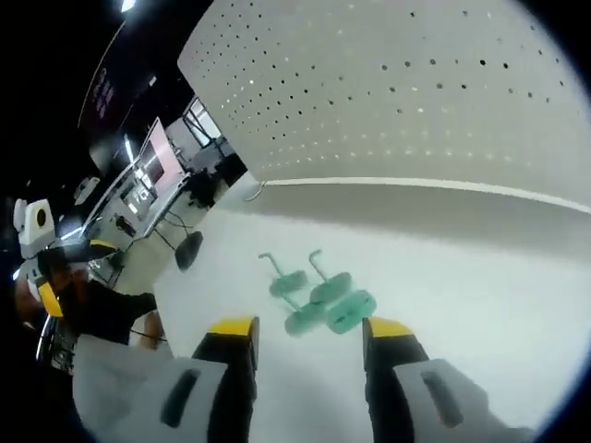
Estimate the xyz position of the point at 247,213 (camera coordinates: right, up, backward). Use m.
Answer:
(-0.119, 0.025, -0.377)

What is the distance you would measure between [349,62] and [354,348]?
26.6 cm

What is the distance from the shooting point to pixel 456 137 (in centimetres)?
14.2

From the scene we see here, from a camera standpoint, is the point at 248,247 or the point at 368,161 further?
the point at 248,247

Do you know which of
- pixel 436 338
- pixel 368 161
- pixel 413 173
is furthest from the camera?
pixel 368 161

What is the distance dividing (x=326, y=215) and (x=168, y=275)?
0.41 m

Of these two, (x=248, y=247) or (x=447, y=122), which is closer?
(x=447, y=122)

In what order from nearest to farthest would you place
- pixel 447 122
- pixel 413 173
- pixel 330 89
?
1. pixel 447 122
2. pixel 330 89
3. pixel 413 173

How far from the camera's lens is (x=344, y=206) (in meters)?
0.26

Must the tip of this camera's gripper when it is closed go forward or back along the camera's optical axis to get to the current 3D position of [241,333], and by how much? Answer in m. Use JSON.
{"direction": "back", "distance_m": 0.044}

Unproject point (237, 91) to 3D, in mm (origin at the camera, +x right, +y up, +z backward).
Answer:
(-112, 216, -244)

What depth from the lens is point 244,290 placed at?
23.5cm

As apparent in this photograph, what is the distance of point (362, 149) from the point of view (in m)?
0.23

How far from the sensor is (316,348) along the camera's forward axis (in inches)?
5.75

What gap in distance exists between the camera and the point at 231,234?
0.35 meters

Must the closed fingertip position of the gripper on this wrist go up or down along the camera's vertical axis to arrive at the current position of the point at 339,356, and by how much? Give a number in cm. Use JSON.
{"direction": "down", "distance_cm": 5.1}

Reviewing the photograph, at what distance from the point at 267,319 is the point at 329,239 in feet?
0.38

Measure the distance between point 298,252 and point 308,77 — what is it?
0.21 m

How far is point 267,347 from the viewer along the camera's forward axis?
0.17 metres

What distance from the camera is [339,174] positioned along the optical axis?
0.951 feet

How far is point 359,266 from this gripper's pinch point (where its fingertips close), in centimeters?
7.3

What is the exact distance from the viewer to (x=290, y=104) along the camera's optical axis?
22.7 cm

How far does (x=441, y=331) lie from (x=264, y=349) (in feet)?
0.53

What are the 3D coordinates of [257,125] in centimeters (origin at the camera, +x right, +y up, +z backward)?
(-8.5, 17.0, -28.9)

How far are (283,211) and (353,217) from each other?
5.04 inches

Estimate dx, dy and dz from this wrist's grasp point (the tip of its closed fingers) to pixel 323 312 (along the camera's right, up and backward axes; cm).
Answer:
(0.3, -2.4, -4.0)

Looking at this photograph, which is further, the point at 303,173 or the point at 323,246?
the point at 303,173
